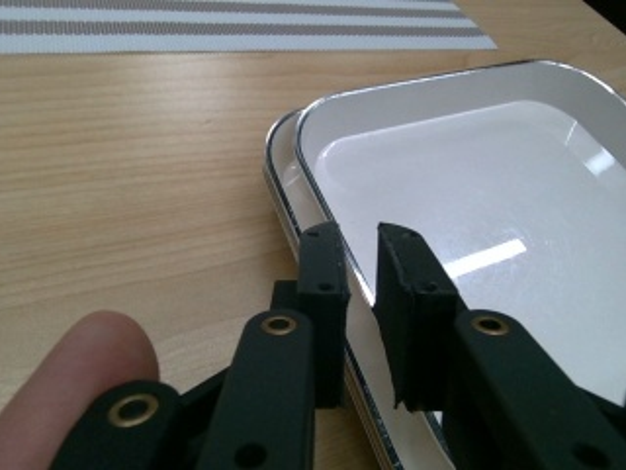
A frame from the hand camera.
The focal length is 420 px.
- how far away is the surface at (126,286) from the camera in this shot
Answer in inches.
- 5.3 in.
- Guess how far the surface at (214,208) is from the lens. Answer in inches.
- 6.3 in.
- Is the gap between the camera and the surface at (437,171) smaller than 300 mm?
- Yes.
